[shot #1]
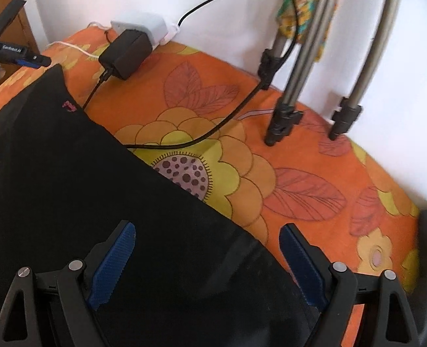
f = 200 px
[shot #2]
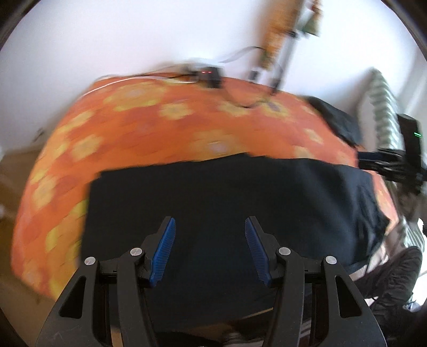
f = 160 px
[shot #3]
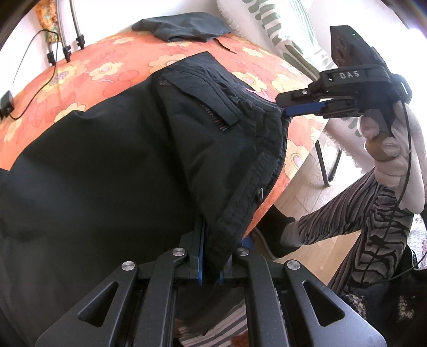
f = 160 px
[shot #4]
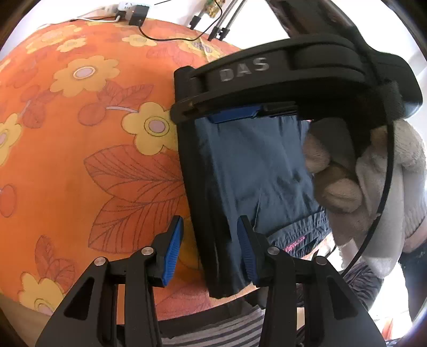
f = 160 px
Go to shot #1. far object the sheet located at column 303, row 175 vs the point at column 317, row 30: The sheet located at column 303, row 175.
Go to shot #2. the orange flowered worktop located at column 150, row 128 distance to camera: 299 millimetres.
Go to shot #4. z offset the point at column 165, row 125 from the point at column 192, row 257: 40 millimetres.
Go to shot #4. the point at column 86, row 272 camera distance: 54 millimetres.
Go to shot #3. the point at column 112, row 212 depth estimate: 116 millimetres.
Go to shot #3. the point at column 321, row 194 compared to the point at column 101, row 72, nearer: The point at column 101, row 72.
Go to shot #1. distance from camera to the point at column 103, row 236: 130 millimetres.
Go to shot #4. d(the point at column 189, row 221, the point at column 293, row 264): 92 millimetres.
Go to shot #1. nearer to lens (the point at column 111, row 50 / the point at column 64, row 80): The point at column 111, row 50.
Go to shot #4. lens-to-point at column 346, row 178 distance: 71 millimetres.
